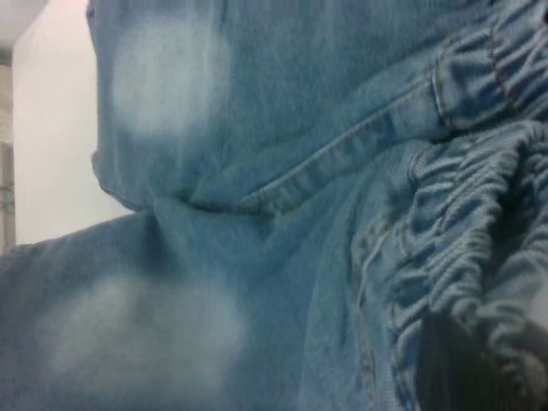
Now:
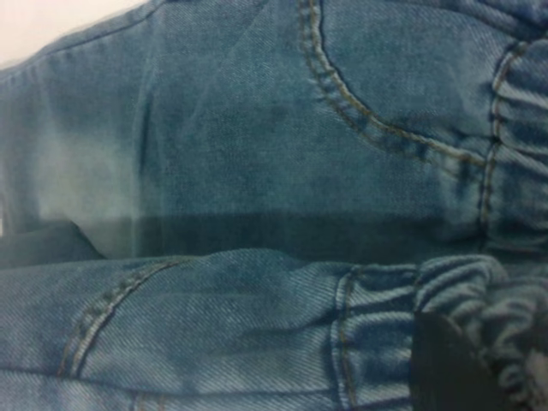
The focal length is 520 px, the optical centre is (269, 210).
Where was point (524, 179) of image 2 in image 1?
out of view
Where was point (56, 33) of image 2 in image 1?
out of view
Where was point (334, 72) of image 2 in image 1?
out of view
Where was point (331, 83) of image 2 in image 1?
out of view
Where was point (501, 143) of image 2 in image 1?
out of view
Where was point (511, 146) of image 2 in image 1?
out of view
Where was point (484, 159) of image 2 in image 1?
out of view
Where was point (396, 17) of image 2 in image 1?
out of view
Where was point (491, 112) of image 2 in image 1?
out of view
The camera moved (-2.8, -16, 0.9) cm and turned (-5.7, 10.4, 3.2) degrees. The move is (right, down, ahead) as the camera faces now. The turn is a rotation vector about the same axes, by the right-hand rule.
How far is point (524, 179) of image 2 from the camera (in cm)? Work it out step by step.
In image 1: out of view, so can't triangulate
Depth ≈ 18.7 cm
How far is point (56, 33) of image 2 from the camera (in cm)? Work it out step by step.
In image 1: out of view, so can't triangulate
Depth ≈ 41.0 cm
